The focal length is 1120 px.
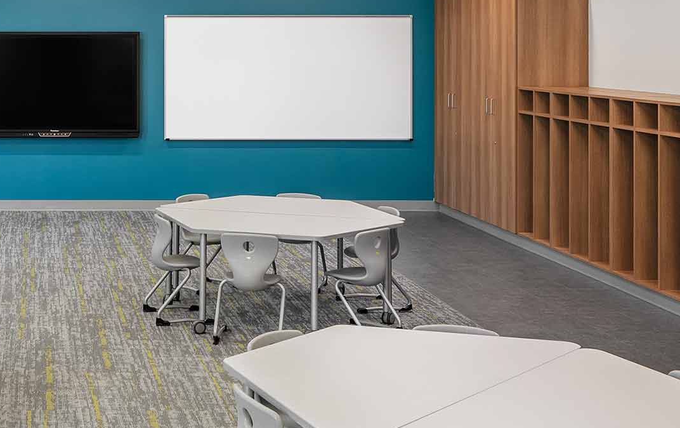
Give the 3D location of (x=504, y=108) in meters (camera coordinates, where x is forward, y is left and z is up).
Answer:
(10.53, -1.48, 0.97)

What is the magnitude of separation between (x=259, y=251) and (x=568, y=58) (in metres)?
4.63

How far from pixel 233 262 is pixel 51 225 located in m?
4.87

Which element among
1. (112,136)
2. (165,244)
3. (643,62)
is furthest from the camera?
(112,136)

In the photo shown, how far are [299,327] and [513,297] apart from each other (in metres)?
1.86

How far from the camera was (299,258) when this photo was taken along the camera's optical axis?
972 cm

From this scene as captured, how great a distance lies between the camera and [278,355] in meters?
4.10

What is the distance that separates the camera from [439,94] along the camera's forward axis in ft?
40.3

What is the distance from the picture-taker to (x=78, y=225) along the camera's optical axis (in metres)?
11.1

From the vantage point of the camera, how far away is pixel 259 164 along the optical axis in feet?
40.5

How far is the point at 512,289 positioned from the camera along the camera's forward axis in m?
8.59

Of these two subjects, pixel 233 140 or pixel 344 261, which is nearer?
pixel 344 261

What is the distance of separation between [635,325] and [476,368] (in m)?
3.78

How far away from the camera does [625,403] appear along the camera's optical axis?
3.71 m

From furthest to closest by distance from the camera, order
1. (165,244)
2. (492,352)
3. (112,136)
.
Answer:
1. (112,136)
2. (165,244)
3. (492,352)

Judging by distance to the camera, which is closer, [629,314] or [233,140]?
[629,314]

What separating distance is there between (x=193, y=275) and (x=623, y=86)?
12.7 feet

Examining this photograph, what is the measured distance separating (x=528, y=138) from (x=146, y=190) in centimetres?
424

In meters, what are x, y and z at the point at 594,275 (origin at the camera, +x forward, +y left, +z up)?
(9.11, -1.95, -0.48)

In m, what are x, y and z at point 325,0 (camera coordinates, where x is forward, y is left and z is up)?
(12.22, 0.17, 2.31)

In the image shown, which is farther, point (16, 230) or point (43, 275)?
point (16, 230)

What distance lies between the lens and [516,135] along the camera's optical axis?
1028 centimetres

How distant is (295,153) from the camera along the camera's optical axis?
40.7ft
